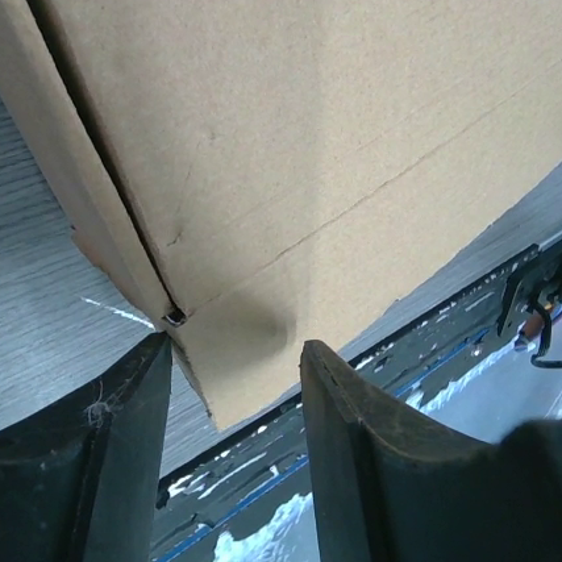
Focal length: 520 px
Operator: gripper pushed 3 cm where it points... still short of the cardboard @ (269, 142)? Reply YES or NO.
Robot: NO
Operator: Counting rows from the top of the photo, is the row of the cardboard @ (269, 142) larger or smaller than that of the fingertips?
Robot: smaller
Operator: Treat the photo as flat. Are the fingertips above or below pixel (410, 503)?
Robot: above
